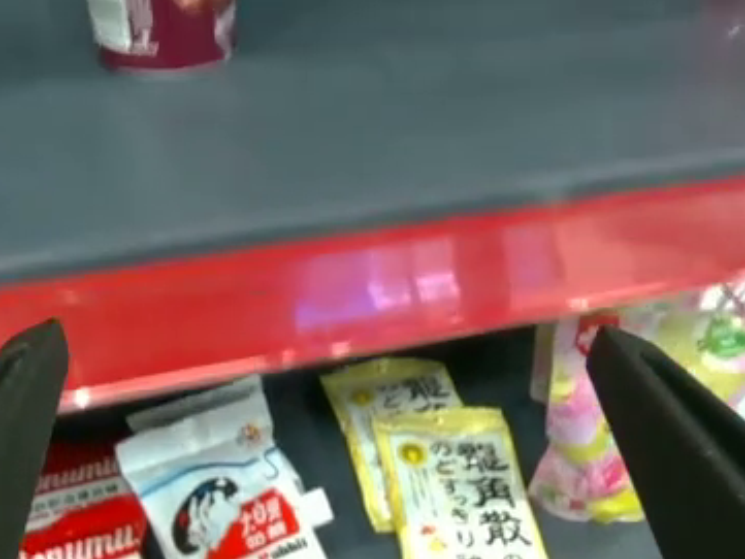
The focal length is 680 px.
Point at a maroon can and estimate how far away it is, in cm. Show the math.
Pixel: (162, 31)
Opposite edges: (93, 33), (234, 33)
Span in pixels = 234 - 93 = 141 px
Physical span ≈ 6.4 cm
Distance from the camera = focal length * physical span / span in pixels = 680 * 6.4 / 141 = 30.9 cm
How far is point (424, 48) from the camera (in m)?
0.32
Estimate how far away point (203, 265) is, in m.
0.21
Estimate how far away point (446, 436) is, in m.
0.65
